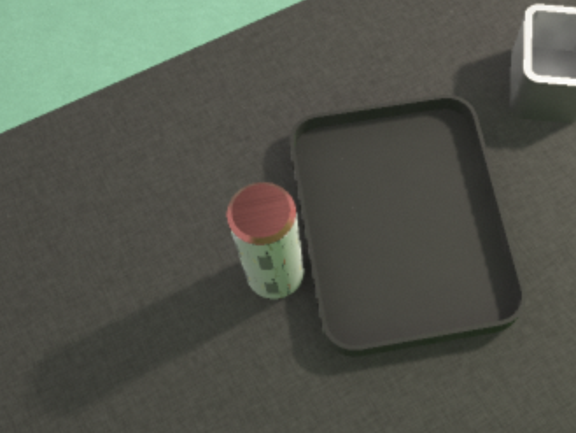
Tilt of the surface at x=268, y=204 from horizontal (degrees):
0
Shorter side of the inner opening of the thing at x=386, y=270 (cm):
17.7
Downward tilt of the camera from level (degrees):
64
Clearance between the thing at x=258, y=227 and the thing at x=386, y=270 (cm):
0.7
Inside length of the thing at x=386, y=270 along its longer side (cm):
23.3
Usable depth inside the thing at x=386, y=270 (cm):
1.9
